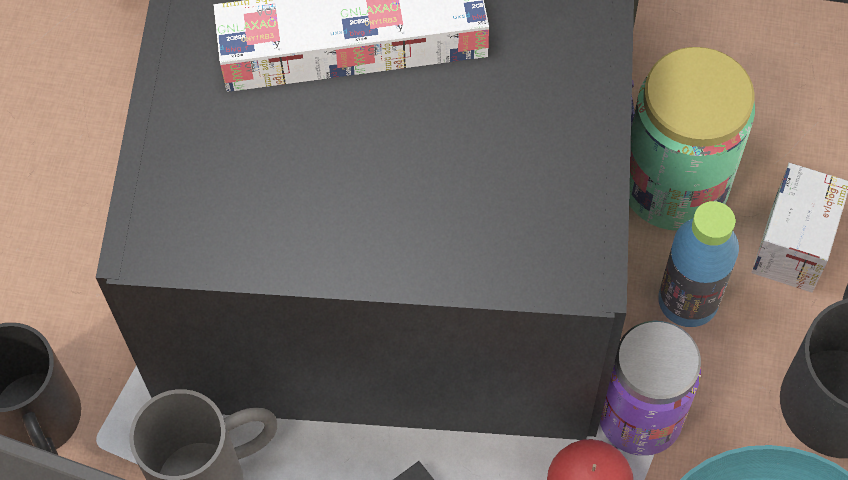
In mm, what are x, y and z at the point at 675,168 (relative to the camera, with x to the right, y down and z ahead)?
(194, -55, 1203)

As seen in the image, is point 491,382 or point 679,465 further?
point 679,465

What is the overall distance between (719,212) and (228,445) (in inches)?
15.56

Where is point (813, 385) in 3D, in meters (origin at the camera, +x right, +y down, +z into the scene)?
(0.283, 0.106, 1.137)

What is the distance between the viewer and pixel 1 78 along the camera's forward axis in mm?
1375

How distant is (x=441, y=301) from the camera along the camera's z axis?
1014mm

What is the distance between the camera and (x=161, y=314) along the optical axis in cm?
106.2

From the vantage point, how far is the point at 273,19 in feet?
3.51

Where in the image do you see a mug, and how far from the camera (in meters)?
(23,378), 1.241 meters

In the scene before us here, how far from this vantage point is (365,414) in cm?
120.3

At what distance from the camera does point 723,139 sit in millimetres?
1172

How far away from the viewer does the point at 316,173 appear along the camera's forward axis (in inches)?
41.69

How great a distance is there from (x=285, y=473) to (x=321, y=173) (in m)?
0.27

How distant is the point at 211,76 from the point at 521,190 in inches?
9.20

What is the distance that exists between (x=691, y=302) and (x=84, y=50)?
57.9cm

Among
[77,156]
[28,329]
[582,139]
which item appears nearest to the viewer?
[582,139]

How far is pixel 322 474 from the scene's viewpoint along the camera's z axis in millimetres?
1205

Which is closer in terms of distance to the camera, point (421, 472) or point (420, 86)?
point (420, 86)
